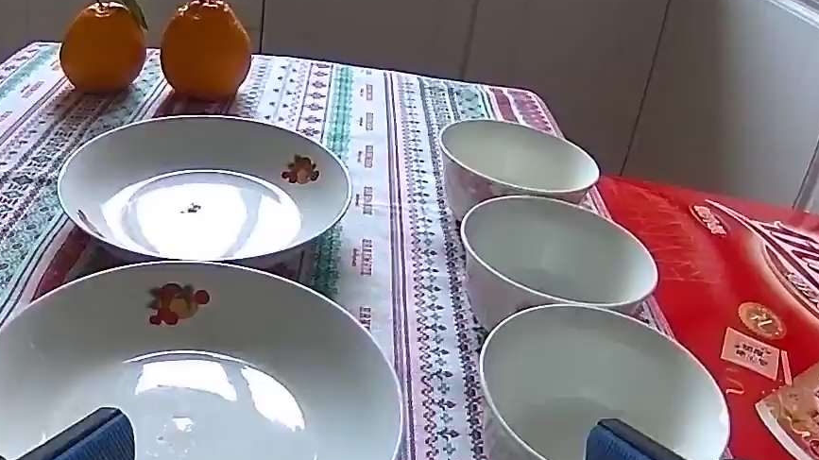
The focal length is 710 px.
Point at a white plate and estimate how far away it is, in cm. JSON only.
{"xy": [174, 186], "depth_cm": 46.4}
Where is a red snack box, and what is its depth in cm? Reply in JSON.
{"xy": [766, 293], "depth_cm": 47.6}
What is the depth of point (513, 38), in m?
1.256
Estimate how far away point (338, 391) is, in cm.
30.9
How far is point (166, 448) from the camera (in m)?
0.286
